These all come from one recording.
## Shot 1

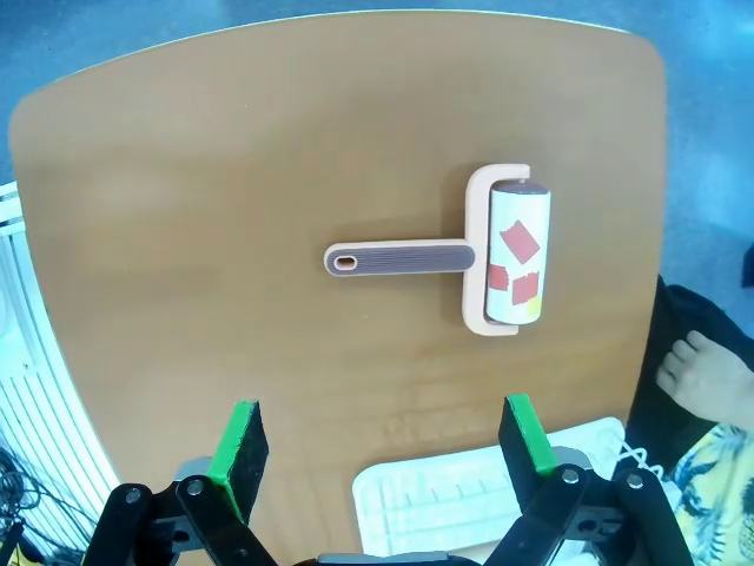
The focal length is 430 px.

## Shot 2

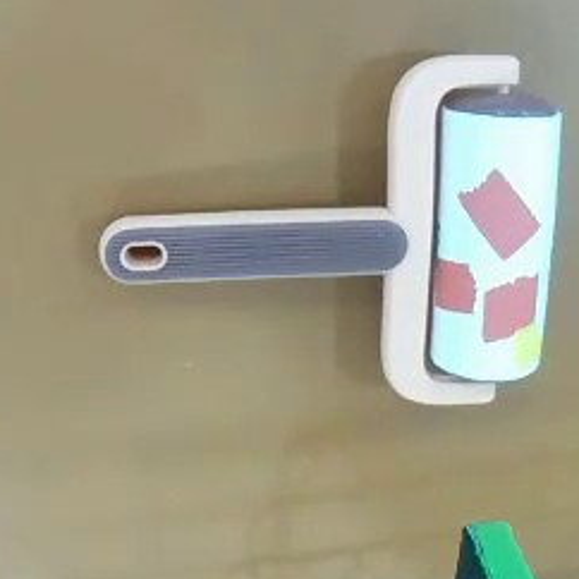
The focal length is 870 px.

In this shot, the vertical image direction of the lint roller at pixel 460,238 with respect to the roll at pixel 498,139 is down.
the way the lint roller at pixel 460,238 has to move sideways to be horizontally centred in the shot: left.
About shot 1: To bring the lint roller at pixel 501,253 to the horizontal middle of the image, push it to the left.
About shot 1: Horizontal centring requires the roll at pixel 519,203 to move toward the left.
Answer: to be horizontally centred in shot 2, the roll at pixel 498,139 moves left.
